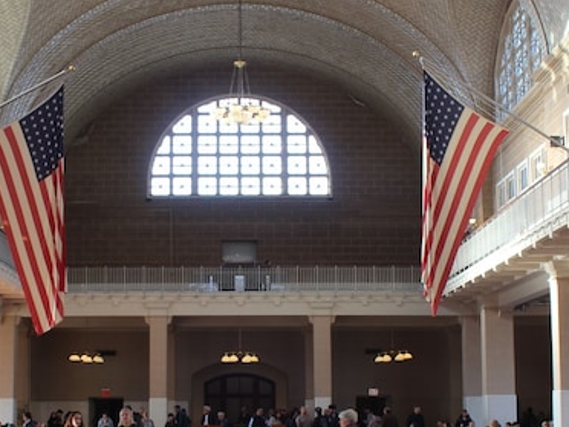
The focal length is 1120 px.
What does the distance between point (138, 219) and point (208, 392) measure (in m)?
6.88

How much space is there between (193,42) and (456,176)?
22.6 metres

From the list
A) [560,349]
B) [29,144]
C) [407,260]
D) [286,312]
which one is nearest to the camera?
[29,144]

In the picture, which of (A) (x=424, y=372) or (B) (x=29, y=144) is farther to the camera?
(A) (x=424, y=372)

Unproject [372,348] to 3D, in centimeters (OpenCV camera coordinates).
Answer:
(320, 491, 4062)

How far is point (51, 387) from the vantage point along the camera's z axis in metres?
39.6

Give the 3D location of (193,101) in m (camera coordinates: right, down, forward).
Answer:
(-3.28, -4.00, 40.33)

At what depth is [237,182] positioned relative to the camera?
1585 inches

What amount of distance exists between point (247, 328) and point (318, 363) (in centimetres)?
691

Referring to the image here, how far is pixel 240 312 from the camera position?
33601 millimetres

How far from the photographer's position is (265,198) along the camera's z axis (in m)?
40.1

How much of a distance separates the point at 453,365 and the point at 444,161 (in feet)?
76.8

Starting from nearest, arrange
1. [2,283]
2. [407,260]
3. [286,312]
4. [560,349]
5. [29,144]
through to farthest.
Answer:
[29,144], [560,349], [2,283], [286,312], [407,260]

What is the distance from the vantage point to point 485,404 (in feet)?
99.5

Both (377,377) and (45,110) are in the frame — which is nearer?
(45,110)

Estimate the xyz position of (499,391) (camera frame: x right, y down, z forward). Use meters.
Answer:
(5.83, 4.82, 30.32)

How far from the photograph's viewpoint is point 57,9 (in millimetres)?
30280

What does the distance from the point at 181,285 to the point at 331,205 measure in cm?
845

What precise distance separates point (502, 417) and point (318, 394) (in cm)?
568

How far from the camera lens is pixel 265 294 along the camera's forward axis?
33417 millimetres

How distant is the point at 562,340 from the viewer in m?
23.6

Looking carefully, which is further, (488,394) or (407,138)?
(407,138)

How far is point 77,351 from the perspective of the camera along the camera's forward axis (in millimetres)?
39504
